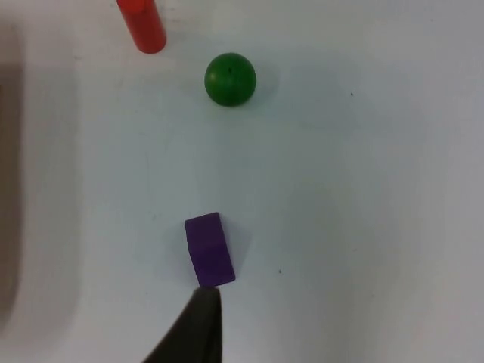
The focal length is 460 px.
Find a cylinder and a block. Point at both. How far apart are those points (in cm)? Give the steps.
Cylinder: at (142, 26), depth ~ 38.7 cm
Block: at (209, 250), depth ~ 34.4 cm
Gap across the image ~ 19.2 cm
Depth gap = 38.7 - 34.4 = 4.3 cm
Distance = sqrt(gap across the image**2 + depth gap**2) = sqrt(19.2**2 + 4.3**2) = 19.7 cm
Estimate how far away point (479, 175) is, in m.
0.386
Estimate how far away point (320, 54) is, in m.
0.421
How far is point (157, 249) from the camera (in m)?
0.378
